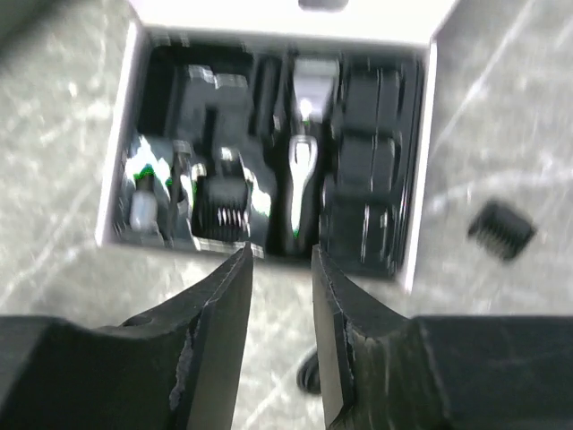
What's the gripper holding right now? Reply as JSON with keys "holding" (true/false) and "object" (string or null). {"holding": false, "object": null}
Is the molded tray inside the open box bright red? No, the molded tray inside the box is black.
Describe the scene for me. An open white box with a black molded tray sits on a grey, marbled surface, with several dark items and a silver-and-white tool in its compartments. A small dark comb-like piece lies on the surface to the right of the box, and another dark object is partly visible near the gripper. Two black gripper fingers reach in from the bottom of the view, and the image is somewhat blurry.
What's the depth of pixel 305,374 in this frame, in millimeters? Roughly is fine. 328 mm, roughly.
